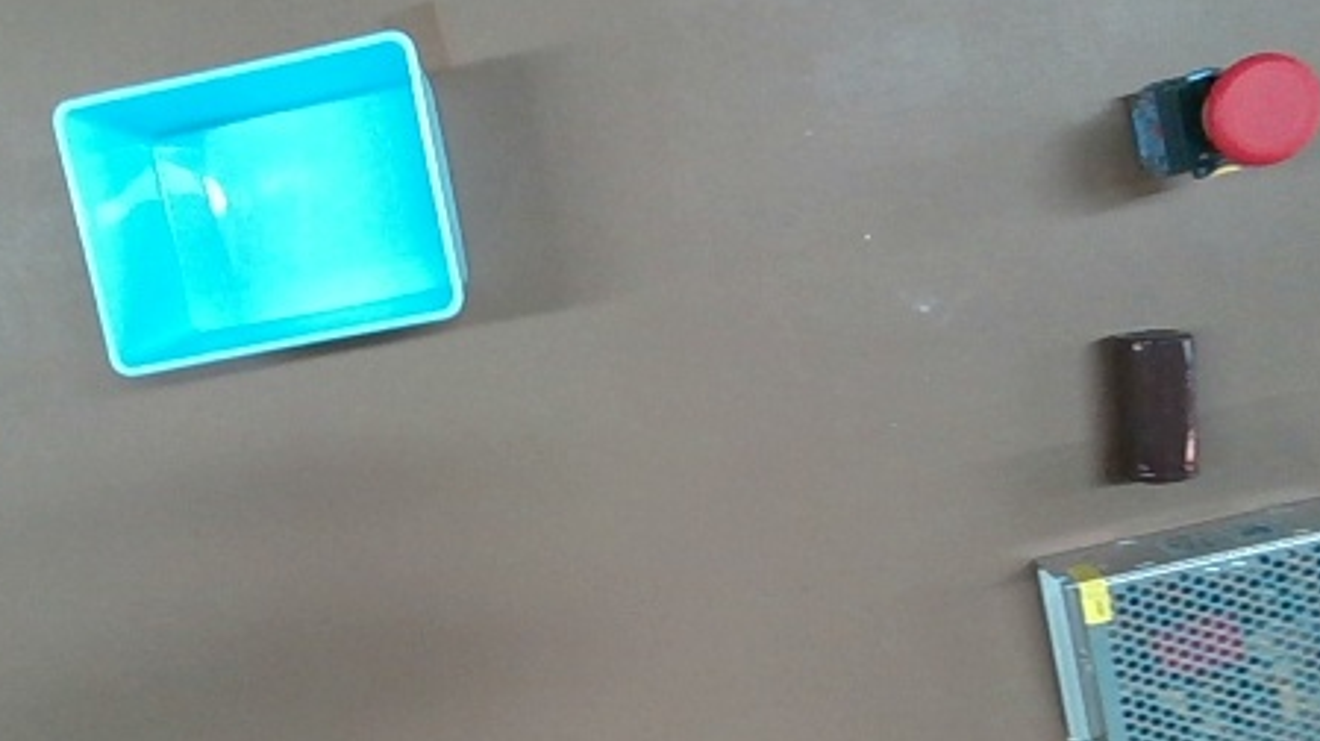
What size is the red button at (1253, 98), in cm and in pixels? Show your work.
Actual size ~ 3.8 cm
Edge pixels: (1225, 70), (1300, 145)
Size in pixels = sqrt((1300 - 1225)**2 + (145 - 70)**2) = 106 px
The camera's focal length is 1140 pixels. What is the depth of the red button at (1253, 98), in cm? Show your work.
Depth = focal length * actual size / size in pixels = 1140 * 3.8 / 106 = 40.9 cm
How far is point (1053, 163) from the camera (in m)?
0.48
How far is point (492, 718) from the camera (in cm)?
53.7
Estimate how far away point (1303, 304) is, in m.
0.48
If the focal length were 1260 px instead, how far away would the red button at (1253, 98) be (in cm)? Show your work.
Depth = focal length * actual size / size in pixels = 1260 * 3.8 / 106 = 45.2 cm
